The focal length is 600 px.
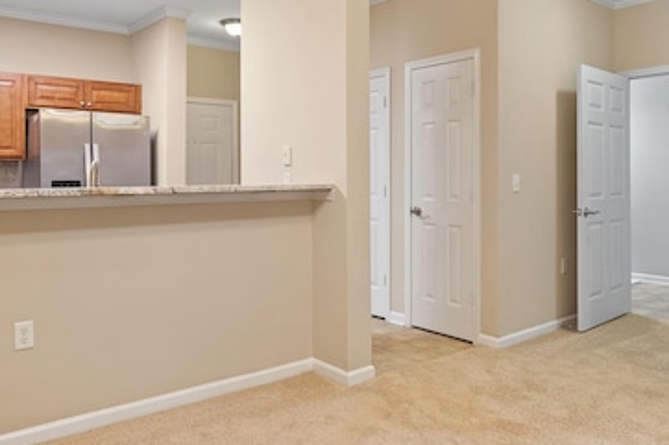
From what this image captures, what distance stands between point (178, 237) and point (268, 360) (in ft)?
2.88

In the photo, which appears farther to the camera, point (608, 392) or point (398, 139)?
point (398, 139)

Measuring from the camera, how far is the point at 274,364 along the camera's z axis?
11.2 feet

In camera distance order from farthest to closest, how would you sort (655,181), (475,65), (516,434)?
(655,181) → (475,65) → (516,434)

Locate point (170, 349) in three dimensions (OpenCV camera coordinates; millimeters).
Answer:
(-804, 622, 3033)

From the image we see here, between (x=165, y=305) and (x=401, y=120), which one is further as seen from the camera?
(x=401, y=120)

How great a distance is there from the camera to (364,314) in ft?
11.1

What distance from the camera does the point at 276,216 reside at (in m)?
3.39

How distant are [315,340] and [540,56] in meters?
2.52

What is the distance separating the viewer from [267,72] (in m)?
3.75

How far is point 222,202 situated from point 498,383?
1778mm

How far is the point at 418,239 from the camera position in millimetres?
4506

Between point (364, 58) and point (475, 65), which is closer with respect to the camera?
point (364, 58)

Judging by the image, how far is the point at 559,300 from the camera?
446cm

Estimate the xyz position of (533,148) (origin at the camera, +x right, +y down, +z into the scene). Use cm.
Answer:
(140, -52, 420)

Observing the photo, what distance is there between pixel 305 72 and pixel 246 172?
0.85 metres

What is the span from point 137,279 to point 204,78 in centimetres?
388

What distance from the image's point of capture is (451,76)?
4.17m

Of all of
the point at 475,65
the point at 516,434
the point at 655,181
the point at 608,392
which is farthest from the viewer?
the point at 655,181

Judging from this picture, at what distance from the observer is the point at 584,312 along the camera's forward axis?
436cm

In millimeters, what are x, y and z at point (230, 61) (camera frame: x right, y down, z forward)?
(-1135, -1759, 6509)

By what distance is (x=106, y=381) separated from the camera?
9.34 ft

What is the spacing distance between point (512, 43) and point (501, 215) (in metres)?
1.15
